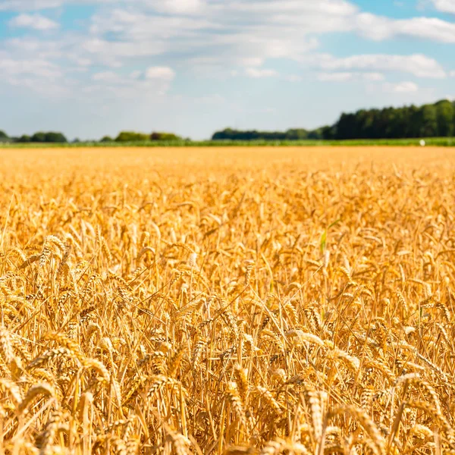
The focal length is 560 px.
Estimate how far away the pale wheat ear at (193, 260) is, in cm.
288.5
